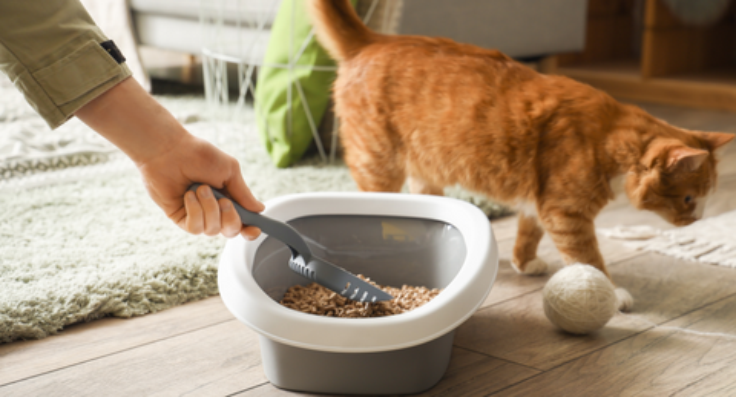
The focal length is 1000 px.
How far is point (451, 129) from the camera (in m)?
1.396
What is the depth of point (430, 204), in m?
1.276
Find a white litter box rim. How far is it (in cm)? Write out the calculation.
Location: (374, 327)
Edges: (221, 296), (497, 259)
Apparent size = √((497 - 221)² + (296 - 259)²) = 278 px
Real size ≈ 29.5 cm
Depth = focal length · real size / apparent size = 1000 · 29.5 / 278 = 106.1 cm
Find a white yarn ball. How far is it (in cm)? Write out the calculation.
Location: (580, 299)
Edges: (542, 293), (617, 302)
Apparent size = √((617 - 542)² + (302 - 293)²) = 76 px
Real size ≈ 9.1 cm
Depth = focal length · real size / apparent size = 1000 · 9.1 / 76 = 119.7 cm
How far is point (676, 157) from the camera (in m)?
1.253
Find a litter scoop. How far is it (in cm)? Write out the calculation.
Location: (310, 259)
Edges: (193, 184), (390, 299)
Apparent size = √((390 - 193)² + (299 - 184)²) = 228 px
Real size ≈ 25.7 cm
Depth = focal length · real size / apparent size = 1000 · 25.7 / 228 = 112.7 cm
